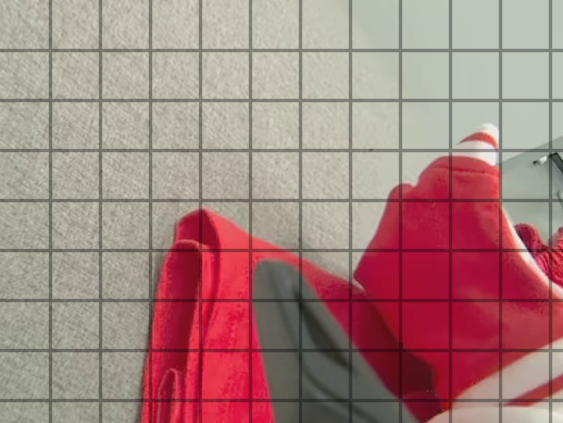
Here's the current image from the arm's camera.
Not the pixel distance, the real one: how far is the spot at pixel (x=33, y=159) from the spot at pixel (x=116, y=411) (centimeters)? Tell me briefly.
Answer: Close to 8.1 centimeters.
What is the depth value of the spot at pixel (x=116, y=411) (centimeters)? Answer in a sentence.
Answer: The spot at pixel (x=116, y=411) sits about 19.6 centimeters away.
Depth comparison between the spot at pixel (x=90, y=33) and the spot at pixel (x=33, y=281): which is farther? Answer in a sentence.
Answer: It's the spot at pixel (x=90, y=33).
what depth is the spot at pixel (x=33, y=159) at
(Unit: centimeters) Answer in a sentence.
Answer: Its depth is about 19.1 centimeters.
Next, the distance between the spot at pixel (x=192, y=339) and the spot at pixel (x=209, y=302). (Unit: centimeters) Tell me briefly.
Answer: Just about 1.4 centimeters.
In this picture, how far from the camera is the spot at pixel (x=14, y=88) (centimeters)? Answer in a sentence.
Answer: I'd say 19.2 centimeters.
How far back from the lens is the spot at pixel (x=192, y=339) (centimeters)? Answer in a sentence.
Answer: It's roughly 21.2 centimeters from the lens.
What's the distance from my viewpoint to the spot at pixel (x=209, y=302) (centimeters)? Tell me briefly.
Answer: Estimated at 22.0 centimeters.
